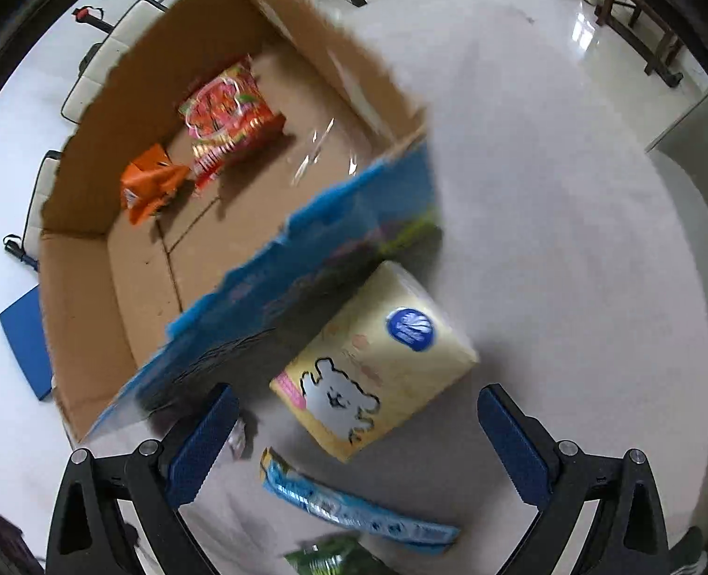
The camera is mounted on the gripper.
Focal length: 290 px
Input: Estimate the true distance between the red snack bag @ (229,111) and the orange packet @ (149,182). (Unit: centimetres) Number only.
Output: 8.1
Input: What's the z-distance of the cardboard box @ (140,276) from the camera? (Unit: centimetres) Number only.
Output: 22.2
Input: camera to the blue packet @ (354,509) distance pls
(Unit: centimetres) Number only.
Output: 15.0
